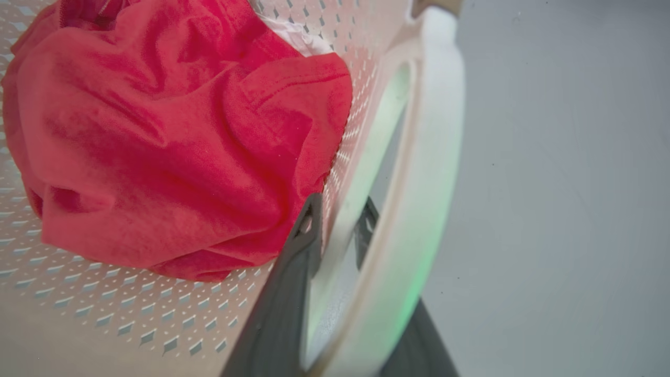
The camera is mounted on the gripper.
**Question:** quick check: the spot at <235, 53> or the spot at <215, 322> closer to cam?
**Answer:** The spot at <215, 322>.

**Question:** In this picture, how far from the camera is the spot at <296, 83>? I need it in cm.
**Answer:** About 16.1 centimetres.

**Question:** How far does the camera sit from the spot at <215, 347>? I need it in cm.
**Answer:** About 13.4 centimetres.

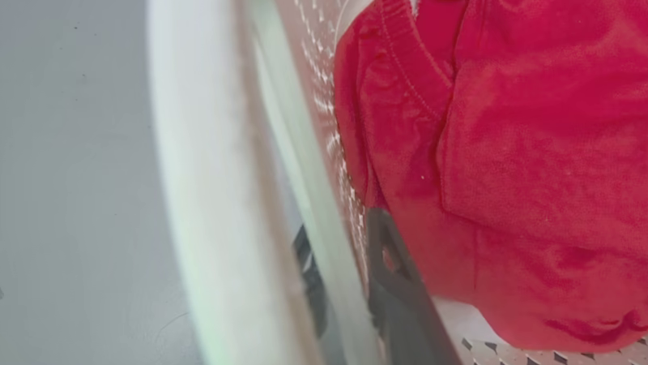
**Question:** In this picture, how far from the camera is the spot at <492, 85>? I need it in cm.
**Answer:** About 16.2 centimetres.

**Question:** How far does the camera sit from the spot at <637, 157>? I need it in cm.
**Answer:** About 14.9 centimetres.

